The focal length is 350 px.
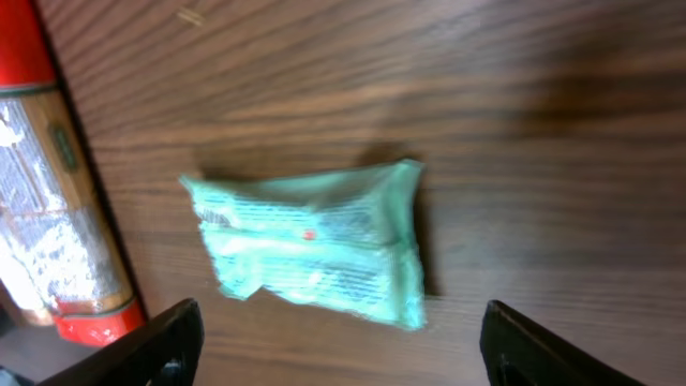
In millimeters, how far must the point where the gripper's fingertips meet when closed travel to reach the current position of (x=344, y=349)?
141

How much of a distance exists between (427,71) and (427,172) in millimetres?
40

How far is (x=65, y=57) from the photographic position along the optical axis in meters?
0.211

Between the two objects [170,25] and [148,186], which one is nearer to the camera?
[170,25]

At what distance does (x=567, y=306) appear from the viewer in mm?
145

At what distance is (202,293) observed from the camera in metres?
0.263

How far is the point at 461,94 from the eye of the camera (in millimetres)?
127

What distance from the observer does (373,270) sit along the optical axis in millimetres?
153

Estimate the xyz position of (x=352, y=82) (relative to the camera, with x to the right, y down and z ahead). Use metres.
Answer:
(0.005, -0.045, 0.142)

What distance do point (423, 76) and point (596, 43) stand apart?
53mm

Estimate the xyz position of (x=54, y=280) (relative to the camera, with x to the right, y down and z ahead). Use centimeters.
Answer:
(-21.6, 6.7, 26.0)

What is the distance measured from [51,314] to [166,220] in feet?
0.516

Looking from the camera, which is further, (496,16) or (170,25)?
(170,25)

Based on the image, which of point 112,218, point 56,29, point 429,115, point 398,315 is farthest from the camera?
point 112,218

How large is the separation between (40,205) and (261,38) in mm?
199

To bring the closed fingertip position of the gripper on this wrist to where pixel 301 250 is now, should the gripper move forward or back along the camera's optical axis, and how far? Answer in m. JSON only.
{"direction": "forward", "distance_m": 0.071}

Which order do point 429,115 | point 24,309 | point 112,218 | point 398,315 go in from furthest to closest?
1. point 24,309
2. point 112,218
3. point 398,315
4. point 429,115

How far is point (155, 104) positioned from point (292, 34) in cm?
10.0

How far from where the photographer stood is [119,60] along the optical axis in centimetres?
19.3

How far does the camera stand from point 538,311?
0.496ft

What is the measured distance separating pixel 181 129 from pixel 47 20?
0.106 m

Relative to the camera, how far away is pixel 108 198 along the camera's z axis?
262mm

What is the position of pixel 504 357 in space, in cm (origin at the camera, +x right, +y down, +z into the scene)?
(3.9, 3.9, 8.2)

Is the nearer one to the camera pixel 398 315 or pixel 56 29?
pixel 398 315

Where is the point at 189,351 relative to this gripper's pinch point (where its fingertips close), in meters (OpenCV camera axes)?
(-0.038, 0.006, -0.007)

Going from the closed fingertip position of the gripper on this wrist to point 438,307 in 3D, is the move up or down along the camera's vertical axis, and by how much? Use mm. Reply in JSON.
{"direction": "down", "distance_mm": 23}

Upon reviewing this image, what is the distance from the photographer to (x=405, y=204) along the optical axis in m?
0.150
